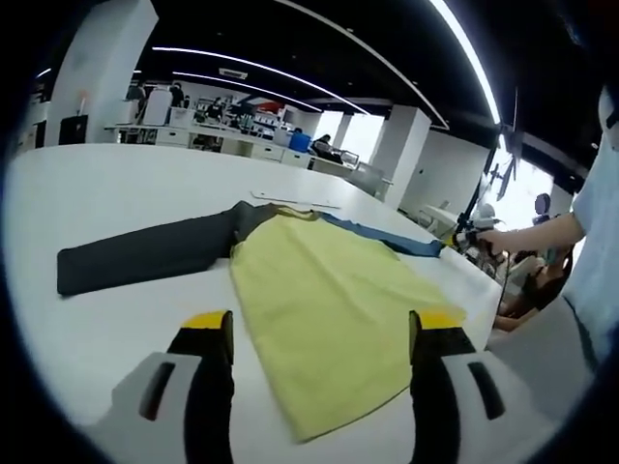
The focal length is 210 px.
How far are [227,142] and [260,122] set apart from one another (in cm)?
157.5

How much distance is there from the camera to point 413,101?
3.515 meters

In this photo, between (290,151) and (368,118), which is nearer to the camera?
(290,151)

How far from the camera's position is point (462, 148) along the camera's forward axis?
12.578 feet

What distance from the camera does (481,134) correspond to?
3.210m

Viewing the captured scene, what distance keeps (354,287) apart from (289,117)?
5.924 m

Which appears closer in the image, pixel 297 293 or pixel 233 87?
pixel 297 293

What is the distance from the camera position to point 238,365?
0.444ft

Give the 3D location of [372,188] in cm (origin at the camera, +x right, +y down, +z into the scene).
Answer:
(80.0, -58.3, 294.2)

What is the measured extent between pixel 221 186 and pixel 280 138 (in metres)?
2.626

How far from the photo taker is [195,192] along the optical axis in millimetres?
412

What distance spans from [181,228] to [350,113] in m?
6.517

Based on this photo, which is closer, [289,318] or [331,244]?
[289,318]

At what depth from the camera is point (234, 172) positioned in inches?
26.16

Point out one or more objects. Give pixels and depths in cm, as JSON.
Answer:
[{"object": "yellow garment", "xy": [329, 309], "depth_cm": 24.0}]

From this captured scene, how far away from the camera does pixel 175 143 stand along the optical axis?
1.630 meters

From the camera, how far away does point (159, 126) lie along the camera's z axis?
1.453 meters

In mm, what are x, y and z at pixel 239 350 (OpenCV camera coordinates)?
(-72, 112, 150)
